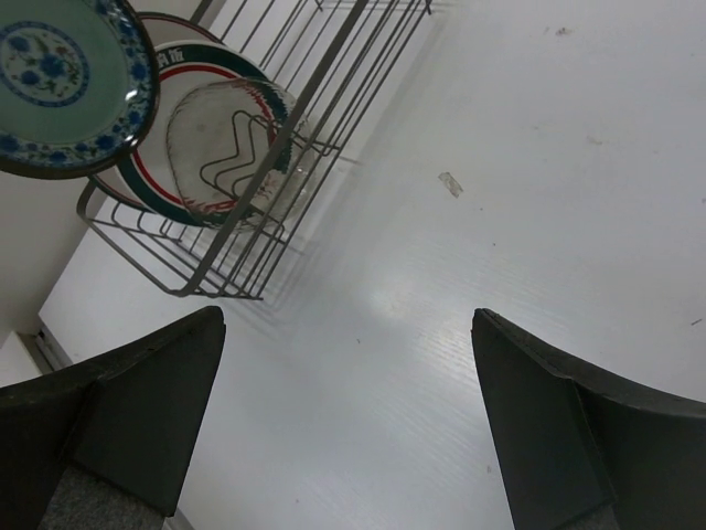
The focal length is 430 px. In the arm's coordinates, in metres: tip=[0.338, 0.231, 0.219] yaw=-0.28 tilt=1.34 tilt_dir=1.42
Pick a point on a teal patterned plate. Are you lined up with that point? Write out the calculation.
Teal patterned plate: pixel (79, 85)
Where the gripper would land, going straight down: (493, 394)
Gap right in the image ≈ -0.214 m
Gap up in the image ≈ 0.199 m
Image right, in the arm's axes = (cos(yaw), sin(yaw)) = (cos(-0.28), sin(-0.28)) = (0.961, -0.276)
Image up, in the arm's axes = (-sin(yaw), cos(yaw)) = (0.276, 0.961)
Move = gap right * image right + gap up * image up = -0.214 * (0.961, -0.276) + 0.199 * (0.276, 0.961) = (-0.151, 0.250) m
New position = tip + move = (0.338, 0.231) + (-0.151, 0.250) = (0.187, 0.481) m
Distance to move = sqrt((-0.151)^2 + 0.250^2) = 0.292 m
Lined up (within 0.02 m)? 0.292 >= 0.02, so no
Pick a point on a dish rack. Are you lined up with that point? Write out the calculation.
Dish rack: pixel (332, 52)
Where the gripper would land, going straight down: (493, 394)
Gap right in the image ≈ -0.070 m
Gap up in the image ≈ 0.261 m
Image right, in the arm's axes = (cos(yaw), sin(yaw)) = (cos(-0.28), sin(-0.28)) = (0.961, -0.276)
Image up, in the arm's axes = (-sin(yaw), cos(yaw)) = (0.276, 0.961)
Move = gap right * image right + gap up * image up = -0.070 * (0.961, -0.276) + 0.261 * (0.276, 0.961) = (0.005, 0.270) m
New position = tip + move = (0.338, 0.231) + (0.005, 0.270) = (0.343, 0.501) m
Distance to move = sqrt(0.005^2 + 0.270^2) = 0.270 m
Lined up (within 0.02 m)? 0.270 >= 0.02, so no
